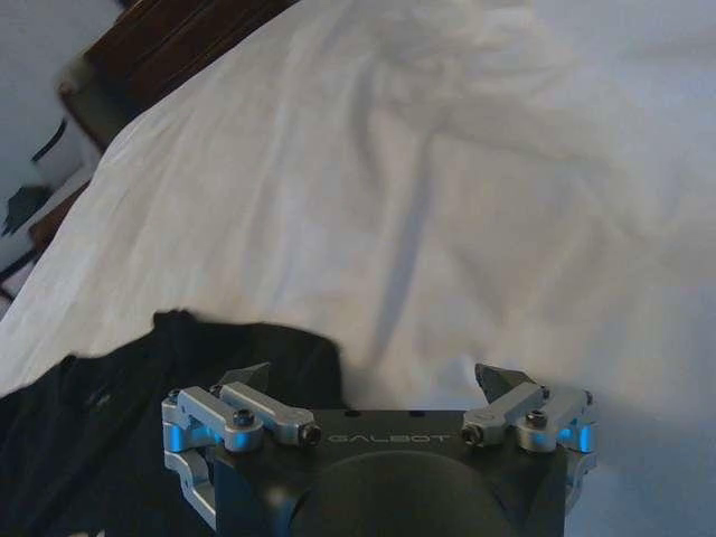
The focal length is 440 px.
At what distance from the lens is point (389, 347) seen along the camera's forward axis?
10.67 inches

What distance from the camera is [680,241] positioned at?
21.2 centimetres

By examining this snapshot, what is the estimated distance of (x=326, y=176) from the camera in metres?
0.43

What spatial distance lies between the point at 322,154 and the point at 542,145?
0.22 metres

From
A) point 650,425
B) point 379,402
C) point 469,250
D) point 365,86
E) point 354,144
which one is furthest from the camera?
point 365,86

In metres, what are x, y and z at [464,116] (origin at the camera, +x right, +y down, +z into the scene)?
(0.098, -0.136, 0.381)

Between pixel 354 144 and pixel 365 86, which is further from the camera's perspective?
pixel 365 86

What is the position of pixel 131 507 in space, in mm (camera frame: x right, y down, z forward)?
(-158, 168, 310)

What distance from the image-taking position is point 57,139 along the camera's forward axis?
125.60 inches

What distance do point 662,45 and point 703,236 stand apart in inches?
3.96

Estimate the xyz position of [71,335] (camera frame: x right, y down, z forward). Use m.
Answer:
(-0.363, 0.081, 0.562)

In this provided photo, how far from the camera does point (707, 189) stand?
0.22 metres

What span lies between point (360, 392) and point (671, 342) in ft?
0.52

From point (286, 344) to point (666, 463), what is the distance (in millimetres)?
233

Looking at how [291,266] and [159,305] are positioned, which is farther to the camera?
[159,305]

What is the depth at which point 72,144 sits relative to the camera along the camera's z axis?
3.19m

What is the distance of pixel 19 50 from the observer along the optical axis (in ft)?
9.35

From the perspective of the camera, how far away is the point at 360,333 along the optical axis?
29.3 cm

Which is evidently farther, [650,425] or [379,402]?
[379,402]

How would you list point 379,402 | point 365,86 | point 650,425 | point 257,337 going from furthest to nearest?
point 365,86 → point 257,337 → point 379,402 → point 650,425

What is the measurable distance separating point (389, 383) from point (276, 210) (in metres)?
0.25

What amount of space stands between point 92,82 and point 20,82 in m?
0.86

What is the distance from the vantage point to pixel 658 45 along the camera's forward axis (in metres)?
0.23
